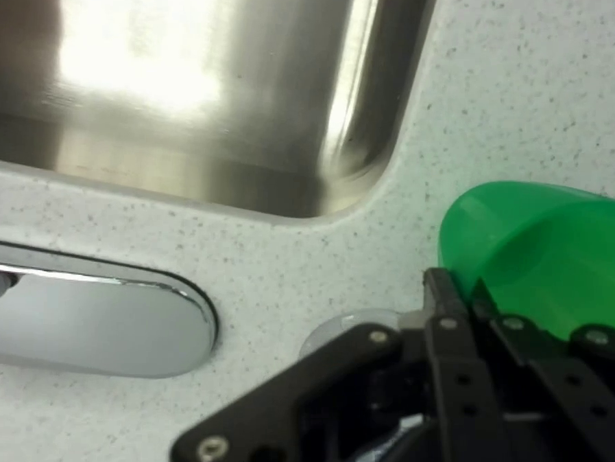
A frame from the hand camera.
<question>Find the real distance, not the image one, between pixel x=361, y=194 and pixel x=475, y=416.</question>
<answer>15 cm.</answer>
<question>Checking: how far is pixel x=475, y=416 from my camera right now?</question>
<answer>8 cm.</answer>
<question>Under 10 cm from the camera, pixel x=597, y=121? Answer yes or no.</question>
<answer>No.</answer>
